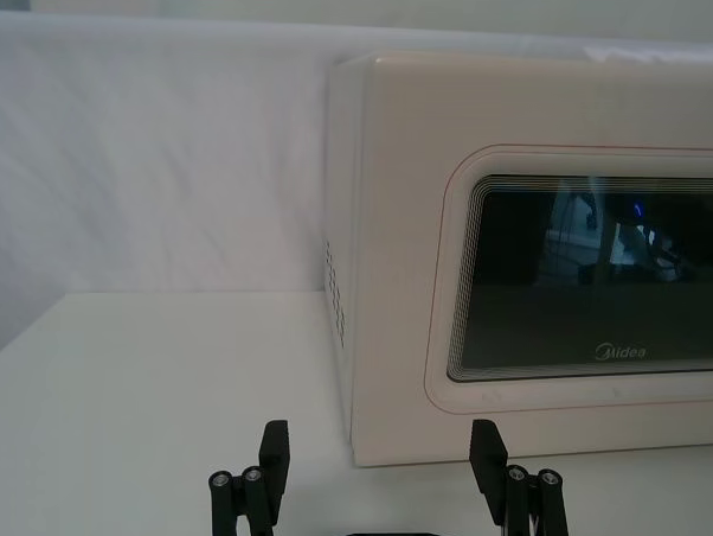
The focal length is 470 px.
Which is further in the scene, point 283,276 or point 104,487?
point 283,276

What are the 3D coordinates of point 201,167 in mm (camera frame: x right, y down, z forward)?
(-167, -108, 507)

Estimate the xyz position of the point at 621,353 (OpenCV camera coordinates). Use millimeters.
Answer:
(164, 53, 290)

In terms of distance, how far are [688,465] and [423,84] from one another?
310 mm

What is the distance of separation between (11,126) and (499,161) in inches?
19.28

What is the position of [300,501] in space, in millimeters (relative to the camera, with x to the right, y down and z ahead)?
(-35, 147, 292)

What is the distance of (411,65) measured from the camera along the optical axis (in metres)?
0.21

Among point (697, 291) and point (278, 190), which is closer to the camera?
point (697, 291)

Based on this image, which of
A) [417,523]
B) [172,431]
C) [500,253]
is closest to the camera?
[500,253]

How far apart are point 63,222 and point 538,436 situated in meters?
0.51

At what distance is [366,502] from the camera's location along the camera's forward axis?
11.49 inches

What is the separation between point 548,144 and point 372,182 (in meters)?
0.09

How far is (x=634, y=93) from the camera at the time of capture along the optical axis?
221mm

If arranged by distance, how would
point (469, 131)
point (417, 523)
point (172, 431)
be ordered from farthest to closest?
point (172, 431) → point (417, 523) → point (469, 131)

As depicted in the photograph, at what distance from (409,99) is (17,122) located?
452 millimetres

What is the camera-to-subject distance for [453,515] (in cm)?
28.5

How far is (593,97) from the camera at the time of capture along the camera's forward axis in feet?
0.72

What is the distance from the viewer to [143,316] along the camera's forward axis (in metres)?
0.49

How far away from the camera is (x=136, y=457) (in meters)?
0.32

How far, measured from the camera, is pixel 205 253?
0.55m

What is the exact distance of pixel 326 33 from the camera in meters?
0.47

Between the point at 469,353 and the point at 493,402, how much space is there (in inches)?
1.51

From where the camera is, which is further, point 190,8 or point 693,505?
point 190,8
